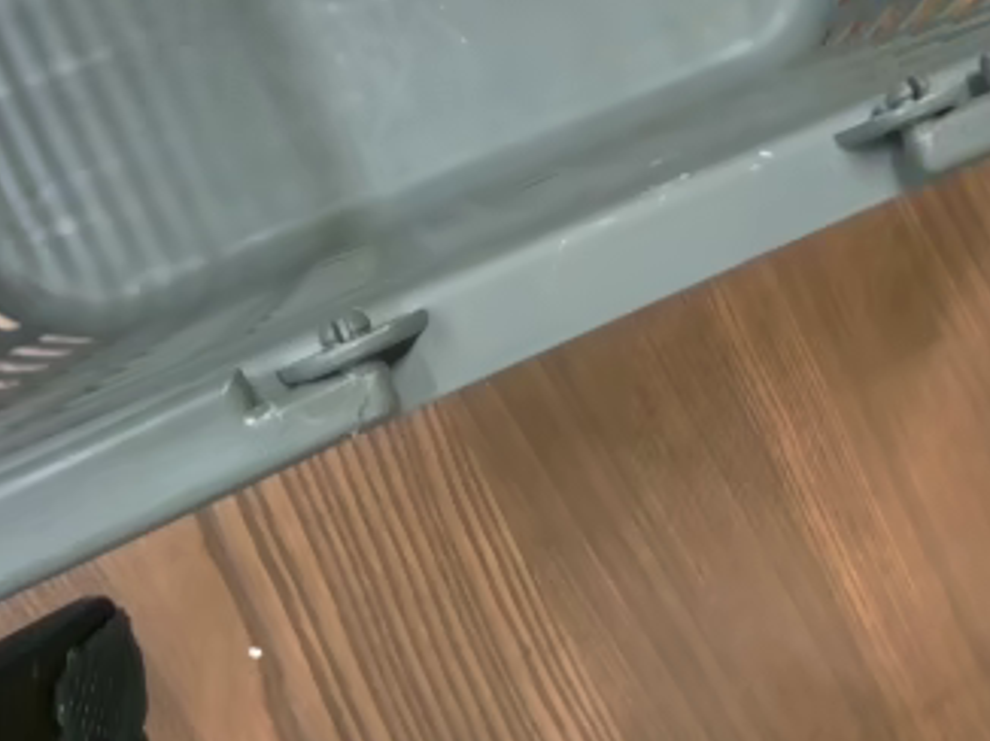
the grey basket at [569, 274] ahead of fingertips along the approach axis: 7 centimetres
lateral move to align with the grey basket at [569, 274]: Left by 1 centimetre
